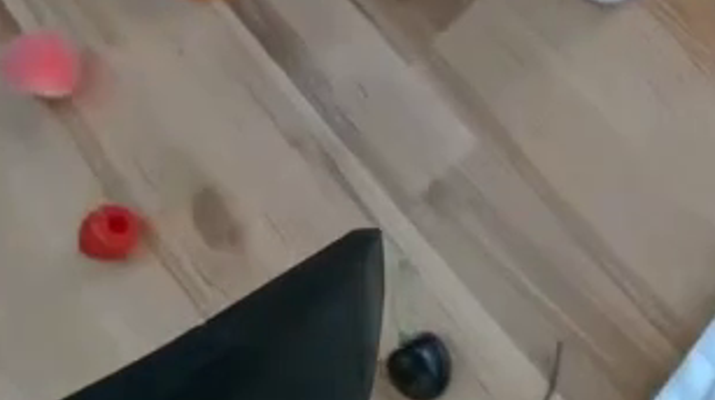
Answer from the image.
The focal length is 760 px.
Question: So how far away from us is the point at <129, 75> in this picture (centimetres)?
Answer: 38.8 centimetres

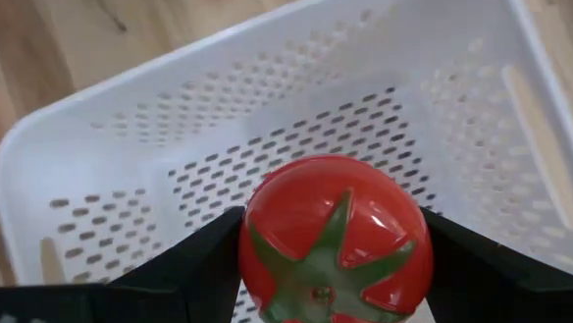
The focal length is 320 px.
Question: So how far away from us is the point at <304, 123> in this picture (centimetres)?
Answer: 19.0 centimetres

